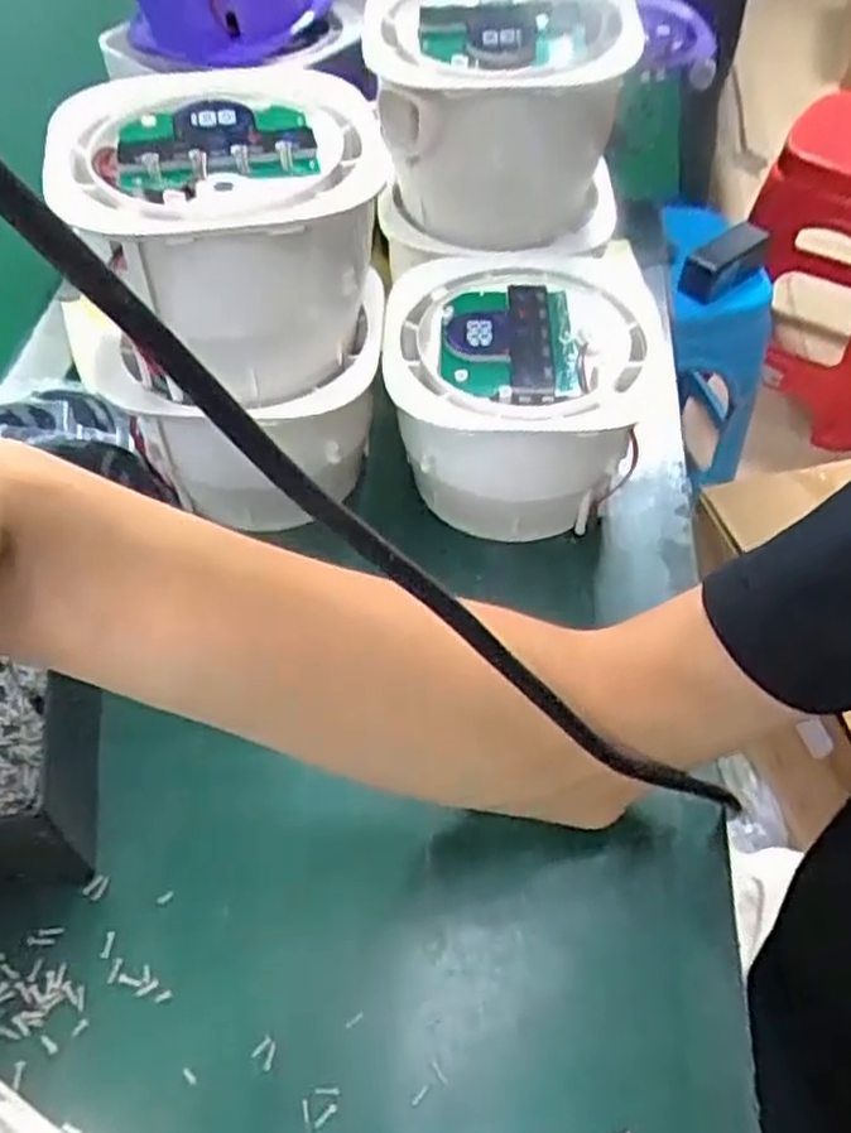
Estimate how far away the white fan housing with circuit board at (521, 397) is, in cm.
46.6
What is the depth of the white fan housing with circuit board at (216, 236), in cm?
39.5
